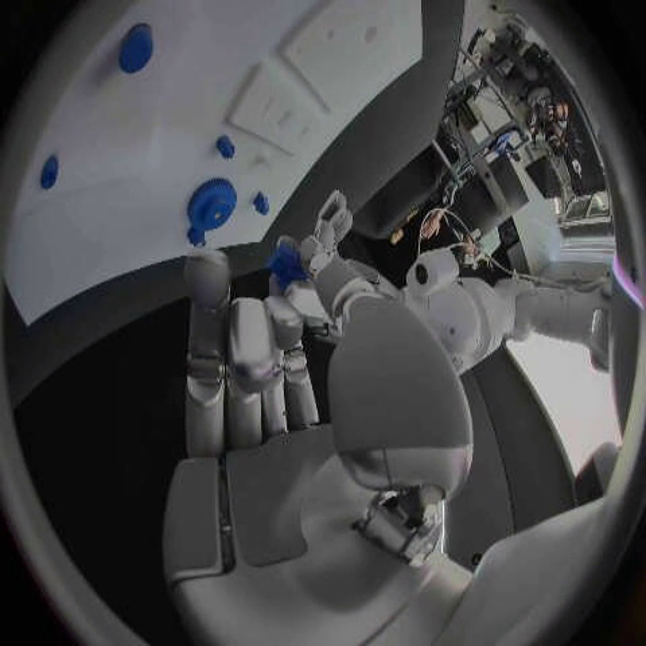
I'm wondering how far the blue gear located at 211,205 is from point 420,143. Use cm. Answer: Around 57.2 centimetres.
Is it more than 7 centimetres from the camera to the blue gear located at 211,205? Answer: Yep.
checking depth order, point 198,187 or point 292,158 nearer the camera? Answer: Point 198,187.
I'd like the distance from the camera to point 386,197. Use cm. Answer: Around 116.3 centimetres.
